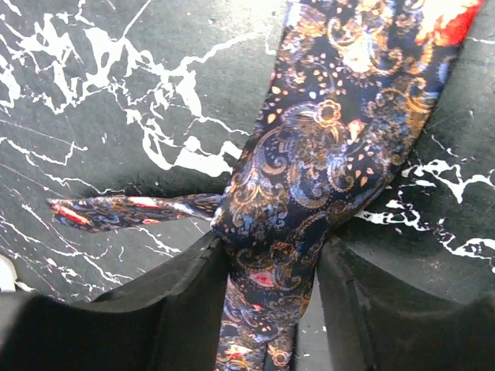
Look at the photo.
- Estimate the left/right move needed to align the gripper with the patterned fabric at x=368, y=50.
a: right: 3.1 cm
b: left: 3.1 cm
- a: right: 3.1 cm
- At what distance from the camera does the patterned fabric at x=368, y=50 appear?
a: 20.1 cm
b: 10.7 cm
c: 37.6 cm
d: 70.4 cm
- b: 10.7 cm
